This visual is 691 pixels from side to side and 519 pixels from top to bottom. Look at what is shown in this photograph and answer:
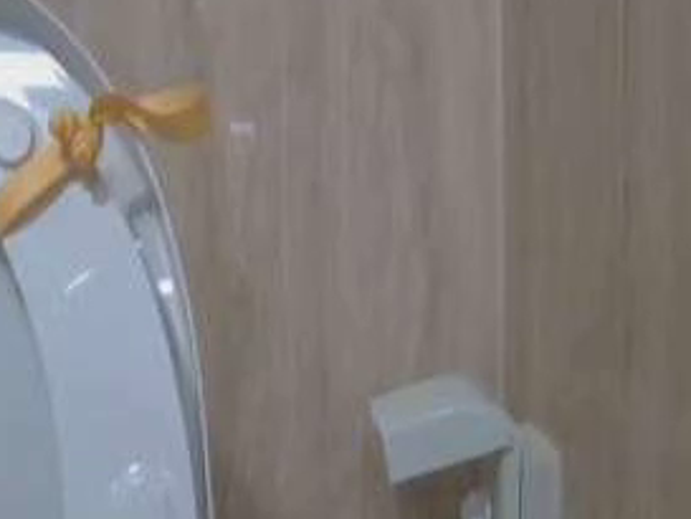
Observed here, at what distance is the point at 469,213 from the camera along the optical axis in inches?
32.39

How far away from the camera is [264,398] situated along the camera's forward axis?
0.806m

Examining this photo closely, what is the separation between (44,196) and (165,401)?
125 mm

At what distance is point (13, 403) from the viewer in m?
0.520

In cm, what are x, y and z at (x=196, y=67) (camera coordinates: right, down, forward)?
(-14.6, -13.9, 79.4)

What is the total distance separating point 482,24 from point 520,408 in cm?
28.2

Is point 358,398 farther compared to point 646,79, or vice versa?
point 358,398

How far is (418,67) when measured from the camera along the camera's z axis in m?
0.817

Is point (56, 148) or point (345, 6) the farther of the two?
point (345, 6)

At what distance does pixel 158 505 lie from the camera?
0.460 metres

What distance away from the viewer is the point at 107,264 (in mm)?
498

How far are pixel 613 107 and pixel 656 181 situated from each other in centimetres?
7.2

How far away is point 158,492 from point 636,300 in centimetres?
32.4

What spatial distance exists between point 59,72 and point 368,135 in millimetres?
351

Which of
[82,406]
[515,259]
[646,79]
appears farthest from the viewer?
[515,259]

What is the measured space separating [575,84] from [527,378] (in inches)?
8.26

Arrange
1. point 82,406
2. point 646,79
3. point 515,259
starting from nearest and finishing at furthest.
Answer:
point 82,406 < point 646,79 < point 515,259

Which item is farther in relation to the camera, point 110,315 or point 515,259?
point 515,259

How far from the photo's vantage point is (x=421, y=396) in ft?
2.442

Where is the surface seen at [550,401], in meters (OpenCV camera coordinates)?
(0.173, 0.091, 0.702)

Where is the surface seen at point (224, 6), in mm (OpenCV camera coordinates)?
(-119, -183, 797)

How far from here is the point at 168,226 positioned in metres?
0.500

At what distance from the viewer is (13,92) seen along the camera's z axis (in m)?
0.523
